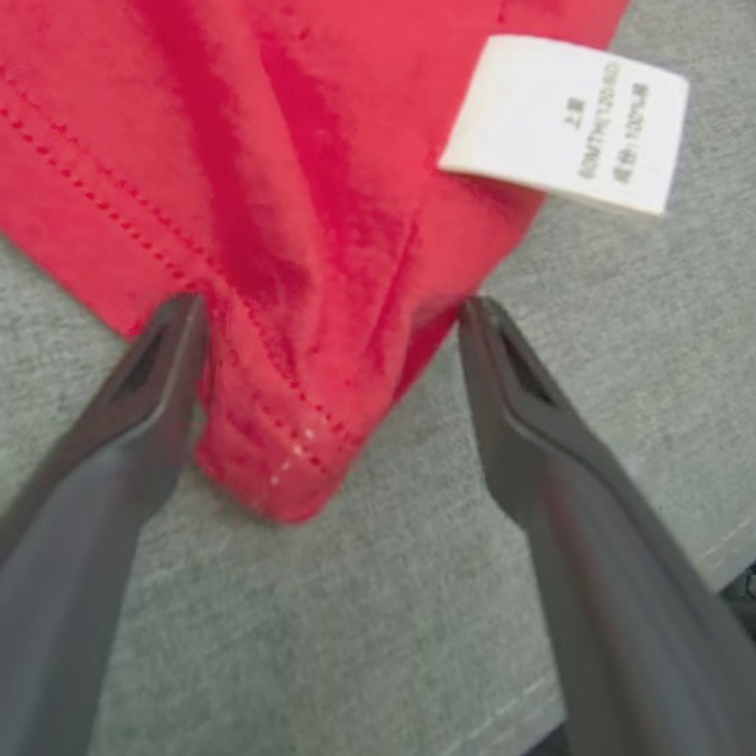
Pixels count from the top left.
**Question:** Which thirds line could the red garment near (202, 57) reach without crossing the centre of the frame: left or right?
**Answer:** left

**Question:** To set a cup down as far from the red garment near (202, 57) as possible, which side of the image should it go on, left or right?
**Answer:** right

